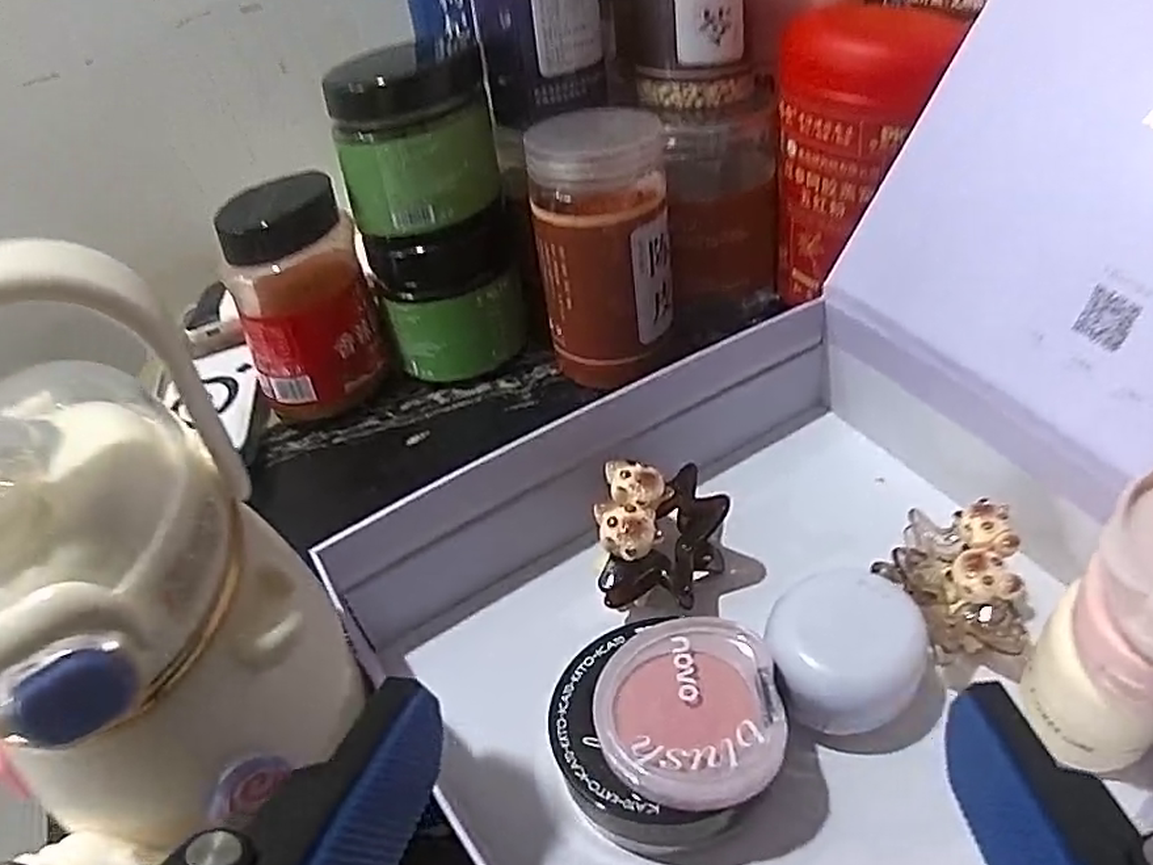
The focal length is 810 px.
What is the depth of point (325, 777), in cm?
8.7
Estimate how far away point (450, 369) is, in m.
0.38
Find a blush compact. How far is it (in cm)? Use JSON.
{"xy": [689, 706], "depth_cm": 20.8}
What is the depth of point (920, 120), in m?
0.31
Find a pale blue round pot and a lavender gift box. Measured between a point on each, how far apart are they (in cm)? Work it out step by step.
Pale blue round pot: at (849, 660), depth ≈ 22.6 cm
Lavender gift box: at (590, 432), depth ≈ 28.5 cm
Difference across the image ≈ 10.6 cm
Depth difference = 28.5 - 22.6 = 5.9 cm
Total distance = √(difference across the image² + depth difference²) = √(10.6² + 5.9²) = 12.1 cm
